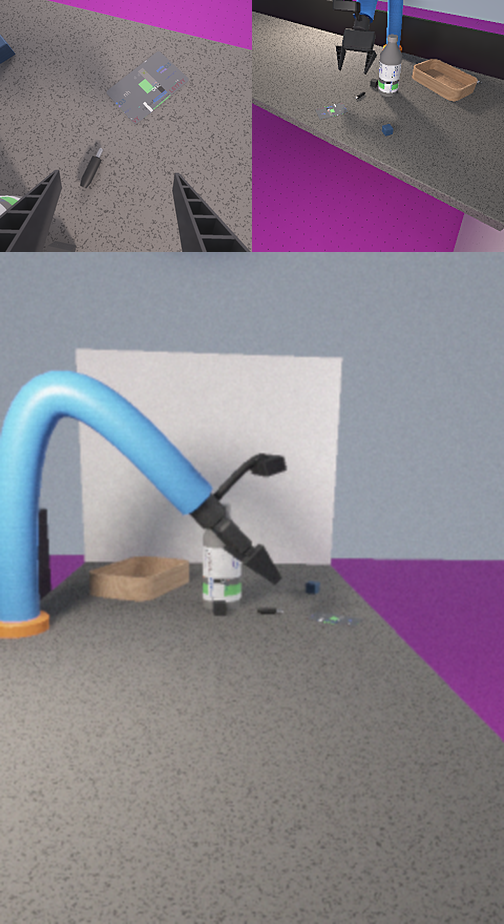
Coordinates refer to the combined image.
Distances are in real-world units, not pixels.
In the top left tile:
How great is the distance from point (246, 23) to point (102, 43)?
1151 mm

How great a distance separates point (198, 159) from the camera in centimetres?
24.0

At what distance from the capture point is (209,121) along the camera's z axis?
251 mm

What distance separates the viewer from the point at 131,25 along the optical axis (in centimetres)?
29.2

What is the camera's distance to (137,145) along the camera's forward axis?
246 mm

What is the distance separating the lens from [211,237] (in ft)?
0.338

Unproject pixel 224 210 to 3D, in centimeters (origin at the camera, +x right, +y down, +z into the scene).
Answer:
(9.9, 8.5, 22.4)

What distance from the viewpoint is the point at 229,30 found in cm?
113.3

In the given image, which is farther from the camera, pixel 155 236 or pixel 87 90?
pixel 87 90

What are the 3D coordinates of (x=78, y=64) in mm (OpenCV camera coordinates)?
(-59, -76, 278)

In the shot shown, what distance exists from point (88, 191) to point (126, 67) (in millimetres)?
151

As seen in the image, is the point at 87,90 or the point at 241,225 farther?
the point at 87,90

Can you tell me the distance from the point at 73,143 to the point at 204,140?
144 mm

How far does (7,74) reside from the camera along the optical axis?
277 mm

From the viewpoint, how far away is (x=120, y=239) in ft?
0.722

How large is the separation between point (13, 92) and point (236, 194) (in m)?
0.274

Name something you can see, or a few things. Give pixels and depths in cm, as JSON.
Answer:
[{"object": "card", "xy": [147, 87], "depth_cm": 26.5}, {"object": "plug", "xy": [91, 169], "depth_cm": 23.0}]
